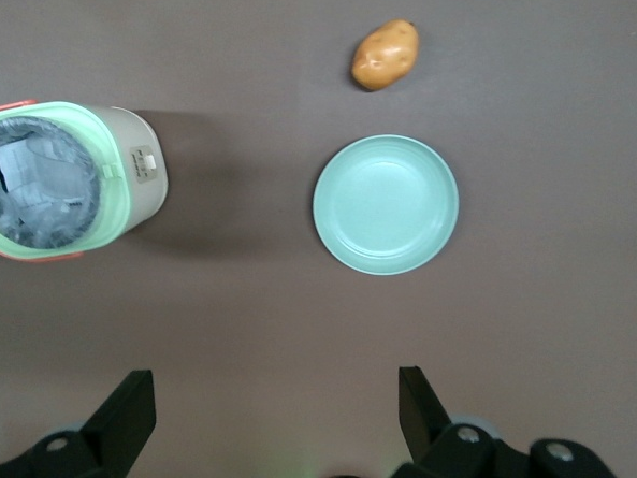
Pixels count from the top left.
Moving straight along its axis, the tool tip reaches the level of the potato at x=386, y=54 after 37 centimetres.
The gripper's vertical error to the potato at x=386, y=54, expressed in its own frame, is 21 centimetres up.
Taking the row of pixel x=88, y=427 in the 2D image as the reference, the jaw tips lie above it.
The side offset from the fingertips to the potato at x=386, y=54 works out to 10 centimetres right.
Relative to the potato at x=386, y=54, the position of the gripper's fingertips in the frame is lower.
